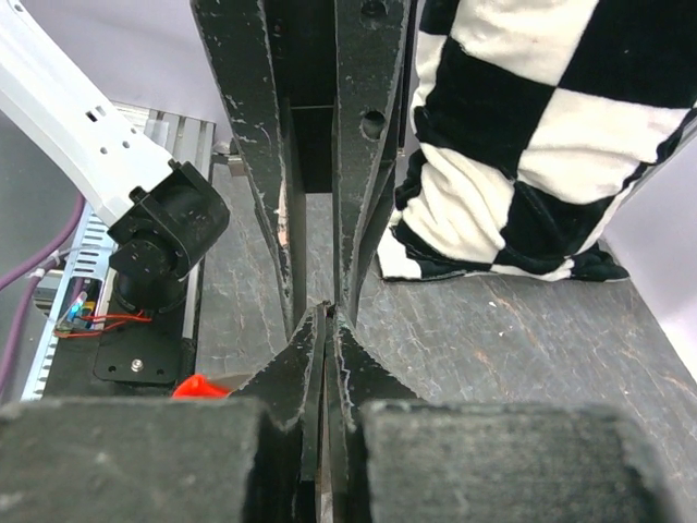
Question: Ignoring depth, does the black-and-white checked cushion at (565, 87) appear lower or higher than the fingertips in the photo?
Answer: The black-and-white checked cushion at (565, 87) is higher in the photo.

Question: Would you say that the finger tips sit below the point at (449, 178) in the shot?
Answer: Yes.

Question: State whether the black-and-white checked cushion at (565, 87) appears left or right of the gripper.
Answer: Right, no doubt.

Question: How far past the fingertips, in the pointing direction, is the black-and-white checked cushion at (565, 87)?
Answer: Still 13.5in.

